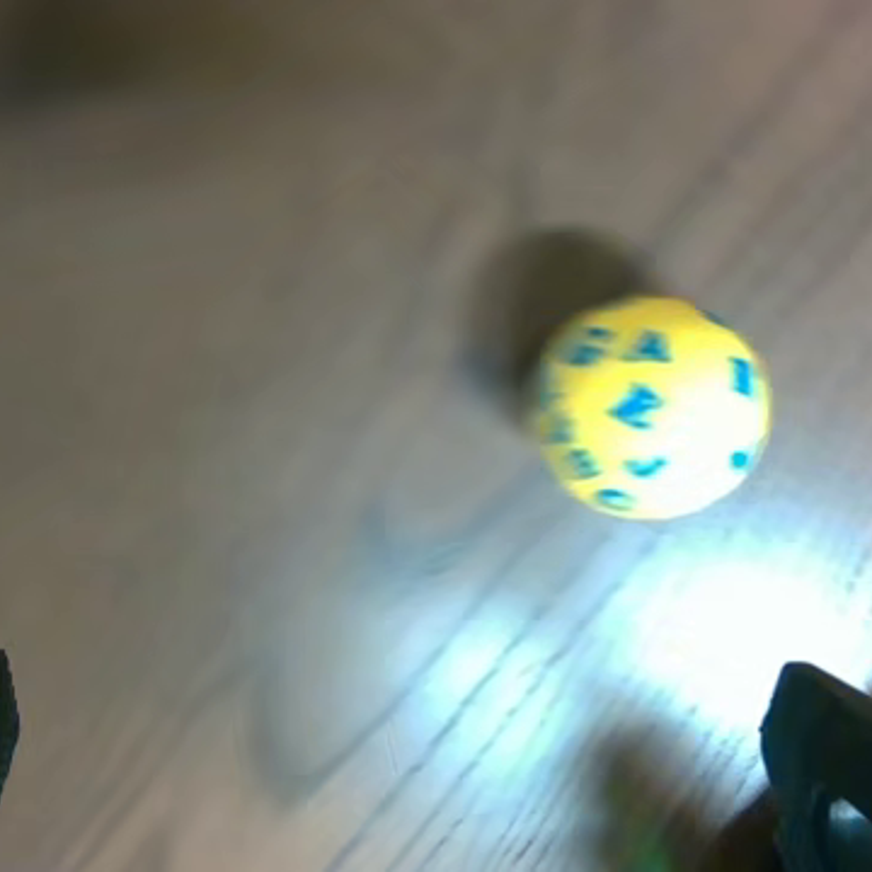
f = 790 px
Query: Quick one: is the toy under 3 cm wide?
Result: No.
